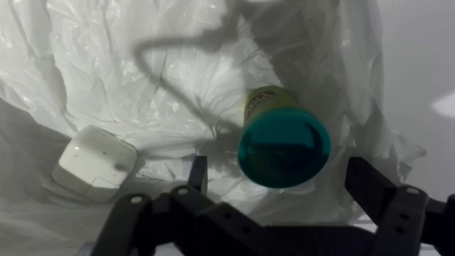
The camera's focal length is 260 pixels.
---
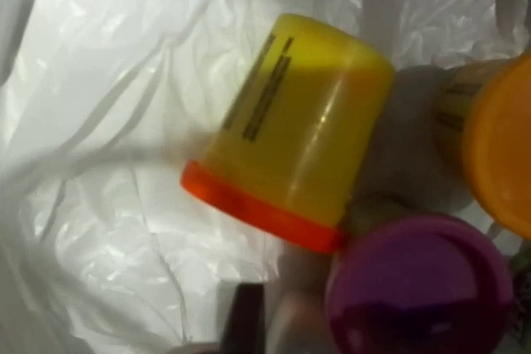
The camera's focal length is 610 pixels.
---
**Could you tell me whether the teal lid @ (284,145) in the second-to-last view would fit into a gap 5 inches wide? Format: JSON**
{"answer": true}

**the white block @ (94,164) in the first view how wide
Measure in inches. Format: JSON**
{"answer_in": 1.8}

